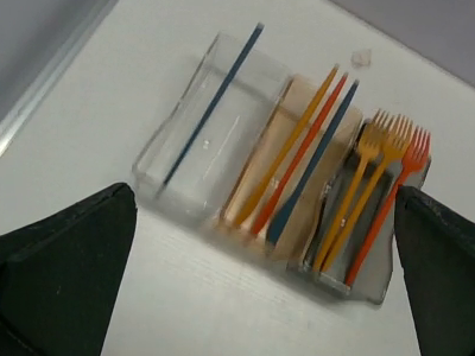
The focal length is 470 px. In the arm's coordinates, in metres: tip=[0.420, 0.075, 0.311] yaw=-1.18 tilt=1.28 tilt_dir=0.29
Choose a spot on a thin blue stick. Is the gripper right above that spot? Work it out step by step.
Thin blue stick: at (176, 165)
Where the gripper would land: (162, 279)
Error right in the picture ≈ 0.003 m
Error up in the picture ≈ 0.106 m
Picture right, in the arm's axes = (cos(yaw), sin(yaw)) = (cos(-1.18), sin(-1.18)) = (0.381, -0.925)
Picture up, in the arm's axes = (-sin(yaw), cos(yaw)) = (0.925, 0.381)
Move = error right · picture right + error up · picture up = 0.003 · (0.381, -0.925) + 0.106 · (0.925, 0.381) = (0.099, 0.038) m
Goal = tip + move = (0.420, 0.075) + (0.099, 0.038) = (0.519, 0.113) m
Distance to move = √(0.099² + 0.038²) = 0.106 m
Lined up (within 0.02 m)? 0.106 ≥ 0.02, so no
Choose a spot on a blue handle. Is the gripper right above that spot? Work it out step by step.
Blue handle: at (282, 216)
Where the gripper would land: (162, 279)
Error right in the picture ≈ 0.104 m
Error up in the picture ≈ 0.061 m
Picture right, in the arm's axes = (cos(yaw), sin(yaw)) = (cos(-1.18), sin(-1.18)) = (0.381, -0.925)
Picture up, in the arm's axes = (-sin(yaw), cos(yaw)) = (0.925, 0.381)
Move = error right · picture right + error up · picture up = 0.104 · (0.381, -0.925) + 0.061 · (0.925, 0.381) = (0.096, -0.073) m
Goal = tip + move = (0.420, 0.075) + (0.096, -0.073) = (0.516, 0.002) m
Distance to move = √(0.096² + (-0.073)²) = 0.121 m
Lined up (within 0.02 m)? 0.121 ≥ 0.02, so no
